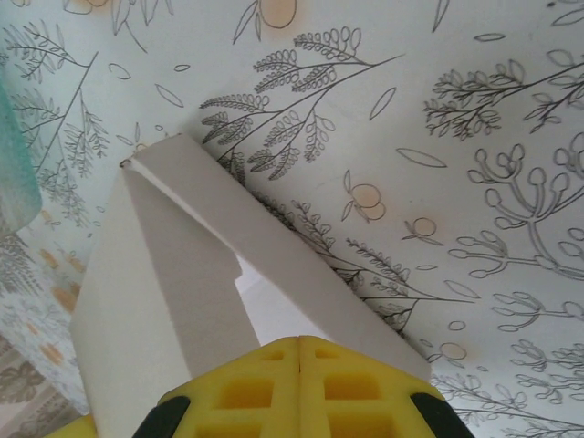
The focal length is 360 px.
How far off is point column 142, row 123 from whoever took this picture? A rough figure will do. I'd estimate 15cm.
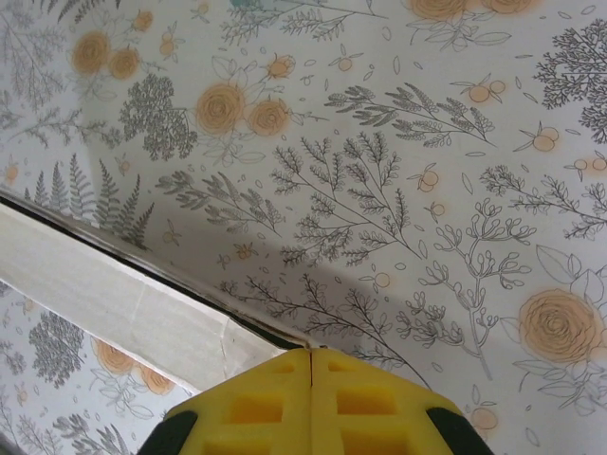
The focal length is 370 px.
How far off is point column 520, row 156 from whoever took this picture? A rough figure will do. I'd estimate 22cm.
